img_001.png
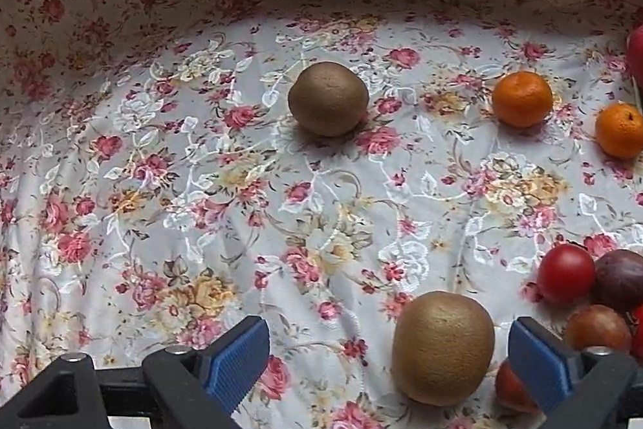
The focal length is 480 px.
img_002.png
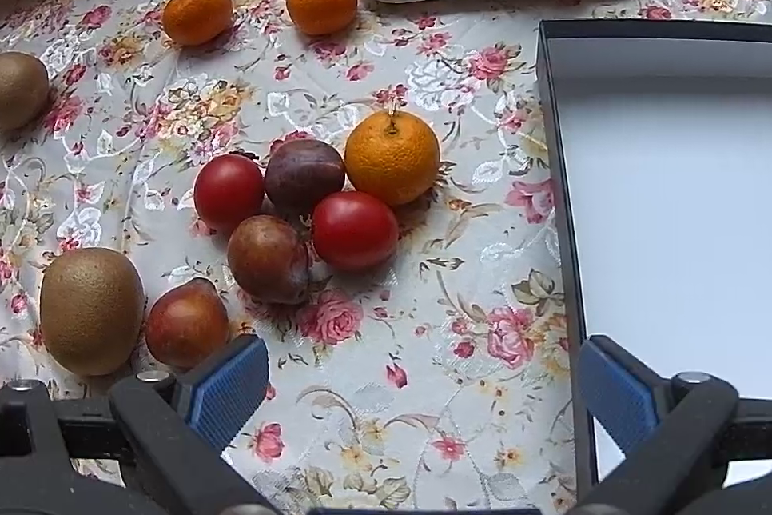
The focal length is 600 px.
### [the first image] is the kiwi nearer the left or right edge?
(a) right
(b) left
(a)

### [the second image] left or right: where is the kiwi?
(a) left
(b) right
(a)

